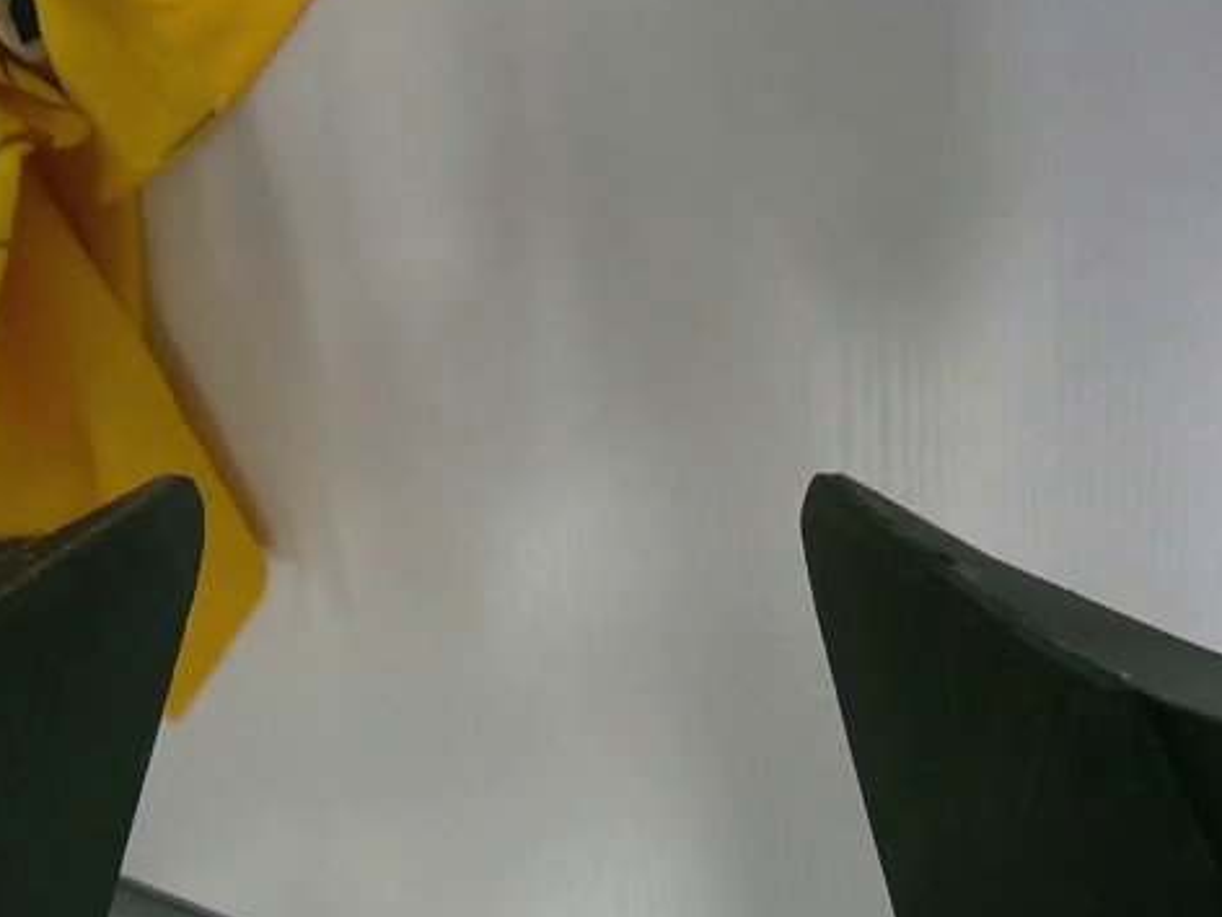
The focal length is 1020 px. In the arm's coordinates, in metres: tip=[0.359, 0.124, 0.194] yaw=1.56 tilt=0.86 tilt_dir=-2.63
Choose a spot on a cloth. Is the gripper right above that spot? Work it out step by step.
Cloth: at (60, 55)
Where the gripper would land: (802, 342)
Offset right in the picture ≈ -0.265 m
Offset up in the picture ≈ 0.091 m
Picture right, in the arm's axes = (cos(yaw), sin(yaw)) = (cos(1.56), sin(1.56)) = (0.011, 1.000)
Picture up, in the arm's axes = (-sin(yaw), cos(yaw)) = (-1.000, 0.011)
Move = offset right × picture right + offset up × picture up = -0.265 × (0.011, 1.000) + 0.091 × (-1.000, 0.011) = (-0.094, -0.264) m
Goal = tip + move = (0.359, 0.124) + (-0.094, -0.264) = (0.265, -0.140) m
Length of the move = √((-0.094)² + (-0.264)²) = 0.280 m
Lined up (within 0.02 m)? 0.280 ≥ 0.02, so no
